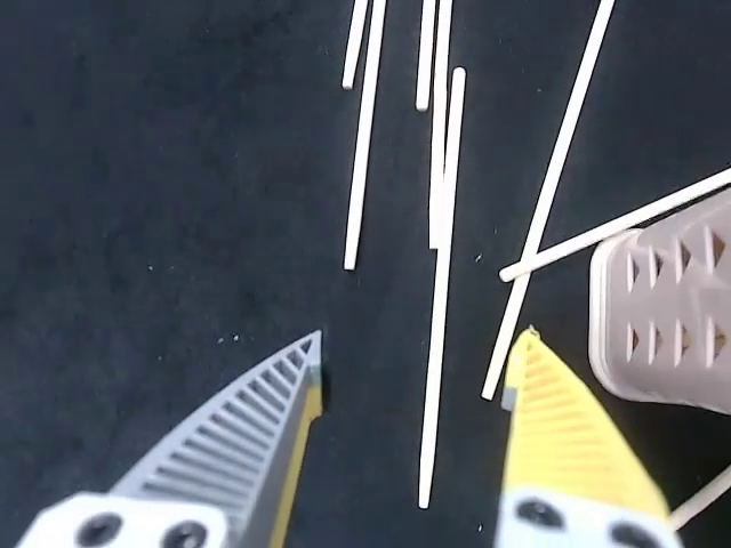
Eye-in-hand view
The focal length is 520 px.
### distance from the surface at (173, 290) to the basket located at (663, 308)? [centimetres] Use a full sentence.
In the real scene, the surface at (173, 290) and the basket located at (663, 308) are separated by 19.2 cm, point to point.

### distance from the surface at (157, 195) to the surface at (575, 436)? [centimetres] Use a full sentence.
In the real scene, the surface at (157, 195) and the surface at (575, 436) are separated by 20.4 cm, point to point.

### distance from the surface at (362, 96) to the surface at (572, 304)? [centimetres] Use a full sentence.
In the real scene, the surface at (362, 96) and the surface at (572, 304) are separated by 13.3 cm, point to point.

### distance from the surface at (262, 114) to the surface at (495, 62)? [centimetres] Use a full sentence.
In the real scene, the surface at (262, 114) and the surface at (495, 62) are separated by 11.2 cm, point to point.

### Range to the basket located at (663, 308)? [centimetres] Use a full sentence.
The distance from the camera to the basket located at (663, 308) is 17.3 cm.

### Who's farther from the camera here, the surface at (575, 436) or the surface at (572, 304)? Use a full sentence.
Of the two, the surface at (575, 436) and the surface at (572, 304), the farther is the surface at (572, 304).

